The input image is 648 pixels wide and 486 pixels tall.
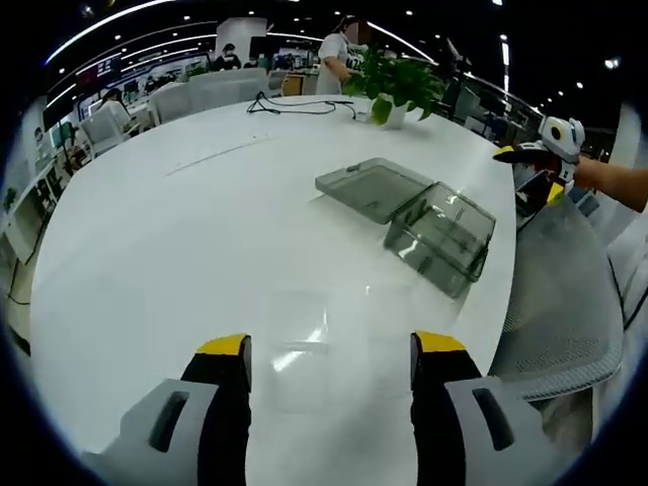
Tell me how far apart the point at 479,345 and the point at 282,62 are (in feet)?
17.879

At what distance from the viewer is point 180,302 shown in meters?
0.165

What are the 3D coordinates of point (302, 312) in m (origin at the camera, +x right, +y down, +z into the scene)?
(-0.023, 0.063, 0.182)

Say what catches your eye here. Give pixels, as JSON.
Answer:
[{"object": "clear divider", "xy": [299, 339]}]

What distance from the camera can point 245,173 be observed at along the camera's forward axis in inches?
13.07

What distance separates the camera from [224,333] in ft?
0.511

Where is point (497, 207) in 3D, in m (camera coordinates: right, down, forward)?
(0.406, -0.084, 0.389)

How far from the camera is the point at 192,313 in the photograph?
0.530 feet

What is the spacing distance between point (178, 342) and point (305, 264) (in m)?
0.150

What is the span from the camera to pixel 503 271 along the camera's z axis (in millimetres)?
244

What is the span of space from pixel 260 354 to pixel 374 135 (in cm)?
61.4

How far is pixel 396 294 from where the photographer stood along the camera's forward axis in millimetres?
206

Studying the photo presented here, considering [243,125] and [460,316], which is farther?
[243,125]

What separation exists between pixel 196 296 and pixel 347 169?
26.8cm

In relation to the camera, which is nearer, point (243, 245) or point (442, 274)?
point (442, 274)

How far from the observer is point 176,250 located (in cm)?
20.6

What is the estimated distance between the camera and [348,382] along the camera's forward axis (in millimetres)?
142

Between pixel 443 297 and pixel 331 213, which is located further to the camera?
pixel 331 213
